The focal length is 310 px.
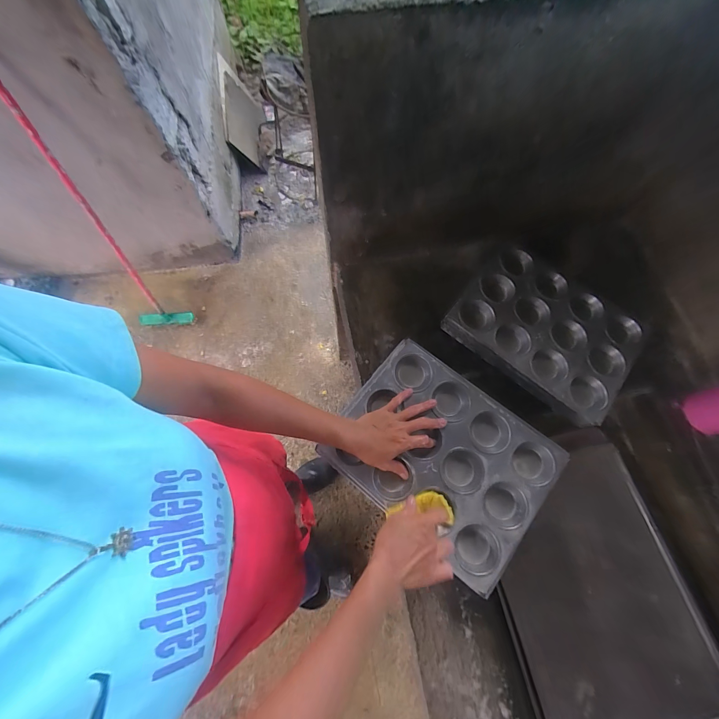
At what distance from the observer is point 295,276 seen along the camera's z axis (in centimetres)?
161.3

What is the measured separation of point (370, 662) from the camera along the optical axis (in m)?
1.056

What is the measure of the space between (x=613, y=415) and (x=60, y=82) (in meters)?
1.688

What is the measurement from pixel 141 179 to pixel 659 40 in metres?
1.450

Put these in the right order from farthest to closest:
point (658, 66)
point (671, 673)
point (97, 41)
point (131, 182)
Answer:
1. point (131, 182)
2. point (97, 41)
3. point (671, 673)
4. point (658, 66)

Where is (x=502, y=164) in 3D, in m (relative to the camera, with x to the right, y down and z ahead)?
(0.230, -0.315, 0.494)

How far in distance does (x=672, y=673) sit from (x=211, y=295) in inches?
72.24

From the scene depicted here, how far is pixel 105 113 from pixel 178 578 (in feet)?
4.400

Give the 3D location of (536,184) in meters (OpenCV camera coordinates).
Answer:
(0.326, -0.323, 0.566)

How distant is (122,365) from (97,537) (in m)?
0.135

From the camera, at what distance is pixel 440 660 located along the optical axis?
1.529 ft

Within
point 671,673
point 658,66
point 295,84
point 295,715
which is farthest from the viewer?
point 295,84

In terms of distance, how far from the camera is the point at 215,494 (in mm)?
270

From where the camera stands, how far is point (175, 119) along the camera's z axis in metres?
1.120

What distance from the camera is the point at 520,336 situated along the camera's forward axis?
0.569m

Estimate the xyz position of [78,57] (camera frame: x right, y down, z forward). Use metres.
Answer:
(-0.751, -0.807, 0.821)

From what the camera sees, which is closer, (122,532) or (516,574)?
(122,532)

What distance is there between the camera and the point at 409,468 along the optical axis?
49.2cm

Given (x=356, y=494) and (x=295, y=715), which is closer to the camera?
(x=295, y=715)

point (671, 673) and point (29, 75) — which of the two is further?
point (29, 75)

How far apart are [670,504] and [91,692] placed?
89.7 centimetres

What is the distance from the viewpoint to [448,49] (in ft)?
1.114

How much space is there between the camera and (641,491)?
2.168 feet
